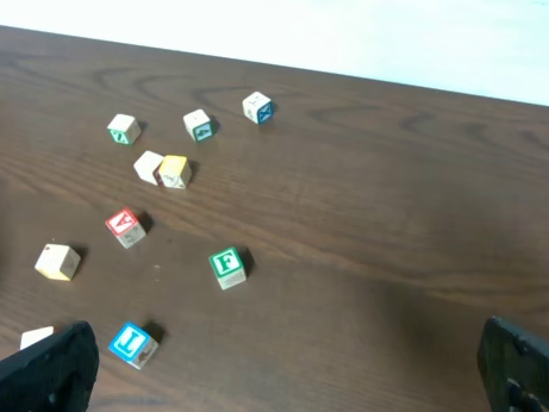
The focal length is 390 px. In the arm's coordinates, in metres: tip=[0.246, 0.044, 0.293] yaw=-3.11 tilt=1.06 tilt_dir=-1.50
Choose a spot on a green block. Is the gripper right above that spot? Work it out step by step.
Green block: at (226, 267)
Where the gripper would land: below the image
Offset right in the image ≈ -0.076 m
Offset up in the image ≈ 0.168 m
Image right, in the arm's axes = (cos(yaw), sin(yaw)) = (cos(-3.11), sin(-3.11)) = (-1.000, -0.032)
Image up, in the arm's axes = (-sin(yaw), cos(yaw)) = (0.032, -1.000)
Move = offset right * image right + offset up * image up = -0.076 * (-1.000, -0.032) + 0.168 * (0.032, -1.000) = (0.081, -0.166) m
Target = tip + move = (0.246, 0.044) + (0.081, -0.166) = (0.327, -0.122) m
Distance to move = sqrt(0.081^2 + (-0.166)^2) = 0.185 m
Lined up (within 0.02 m)? 0.185 >= 0.02, so no
